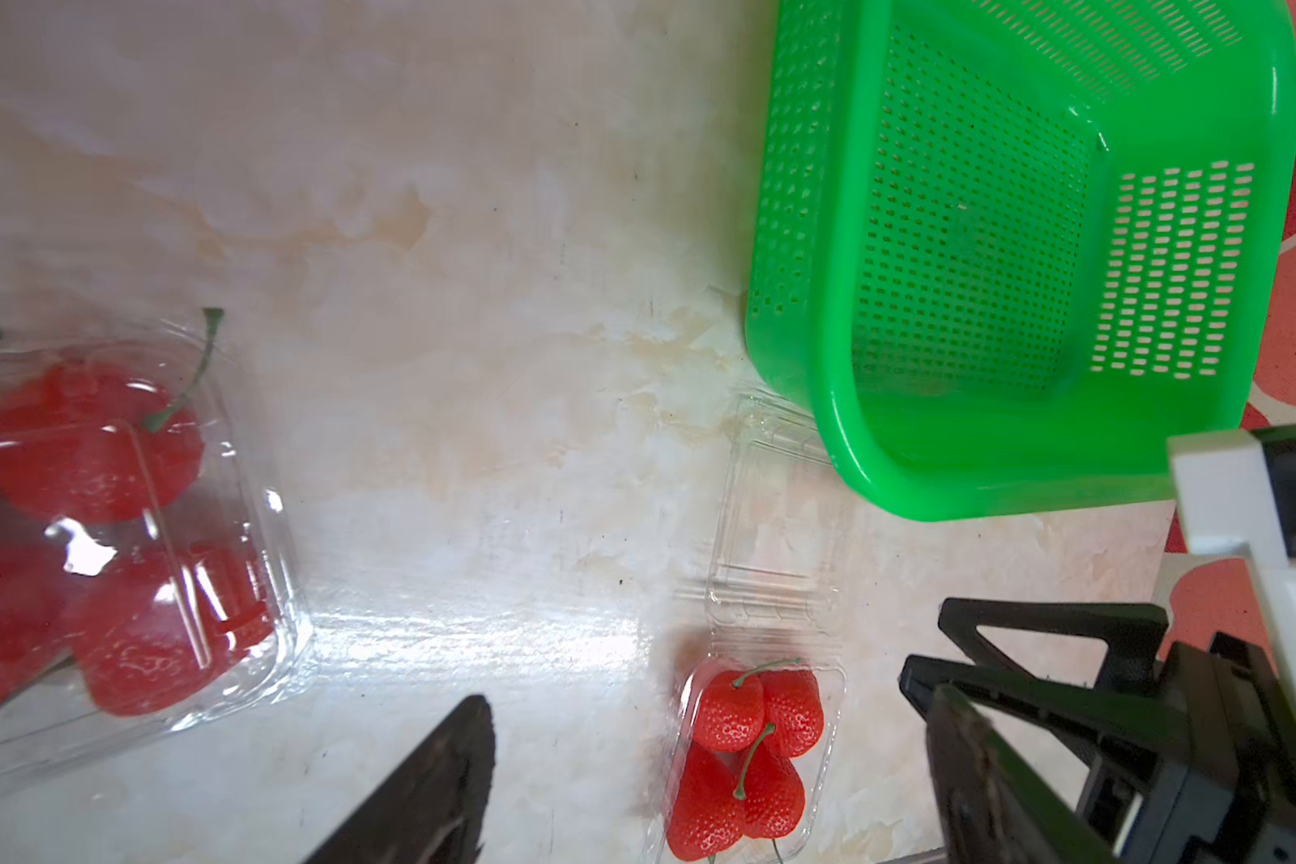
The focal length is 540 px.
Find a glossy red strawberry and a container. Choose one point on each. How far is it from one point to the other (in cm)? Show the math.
Glossy red strawberry: at (705, 828), depth: about 25.0 cm
Container: at (121, 619), depth: about 13.3 cm
Difference across the image: about 19.5 cm
Depth difference = 25.0 - 13.3 = 11.7 cm
Total distance = sqrt(difference across the image^2 + depth difference^2) = sqrt(19.5^2 + 11.7^2) = 22.7 cm
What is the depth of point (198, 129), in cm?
15.8
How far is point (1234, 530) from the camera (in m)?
0.144
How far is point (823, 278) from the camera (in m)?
0.174
